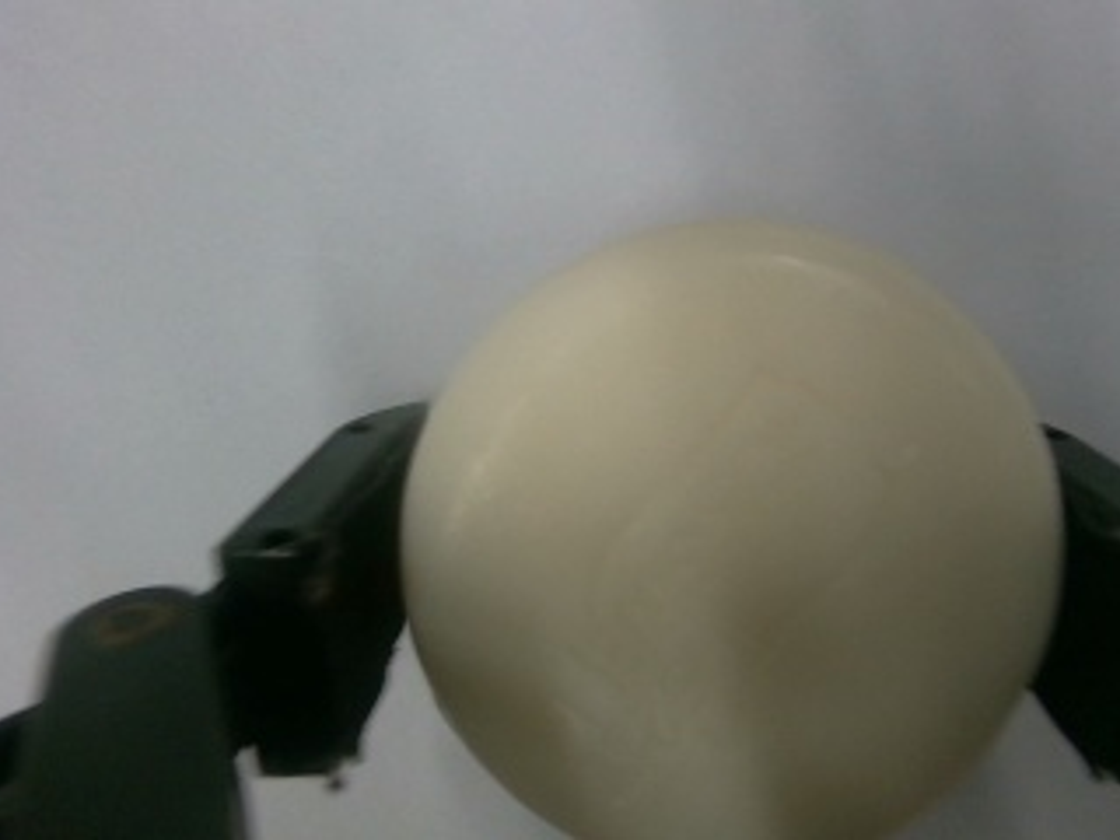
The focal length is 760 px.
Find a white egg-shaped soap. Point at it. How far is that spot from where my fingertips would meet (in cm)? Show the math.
Where the fingertips would meet: pixel (674, 463), depth ≈ 11.2 cm
White egg-shaped soap: pixel (733, 561), depth ≈ 6.1 cm
Ahead = object depth - fingertip depth = 6.1 - 11.2 = -5.1 cm
Right of the fingertips ≈ 0.1 cm
Down from the fingertips ≈ 0.5 cm
Distance = √(ahead² + right² + down²) = √((-5.1)² + 0.1² + 0.5²) = 5.1 cm
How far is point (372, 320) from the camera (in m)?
0.107
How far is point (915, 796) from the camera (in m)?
0.065
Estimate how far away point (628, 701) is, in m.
0.062
